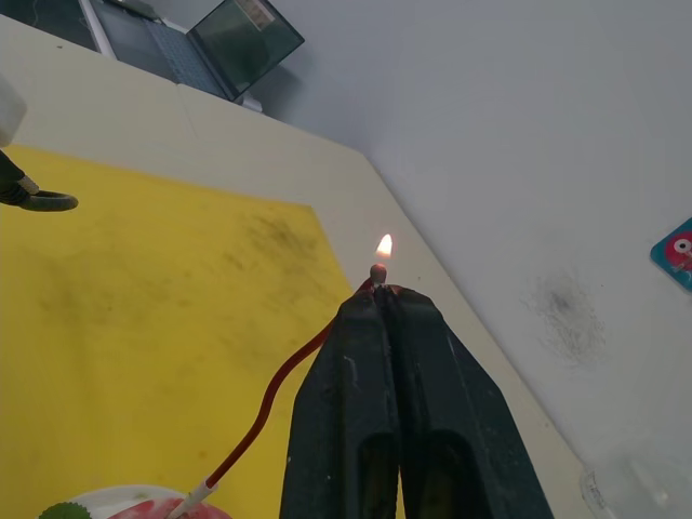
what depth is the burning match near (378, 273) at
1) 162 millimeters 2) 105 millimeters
2

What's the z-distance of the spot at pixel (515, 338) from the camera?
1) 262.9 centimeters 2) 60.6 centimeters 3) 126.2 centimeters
2

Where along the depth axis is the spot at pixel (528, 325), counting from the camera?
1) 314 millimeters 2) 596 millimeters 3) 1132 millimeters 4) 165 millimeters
2

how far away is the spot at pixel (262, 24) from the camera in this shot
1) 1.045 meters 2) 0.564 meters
1

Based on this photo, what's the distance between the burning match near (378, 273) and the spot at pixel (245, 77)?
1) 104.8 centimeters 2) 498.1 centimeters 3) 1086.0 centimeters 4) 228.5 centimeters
1

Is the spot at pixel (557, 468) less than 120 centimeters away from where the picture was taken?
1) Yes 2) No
1

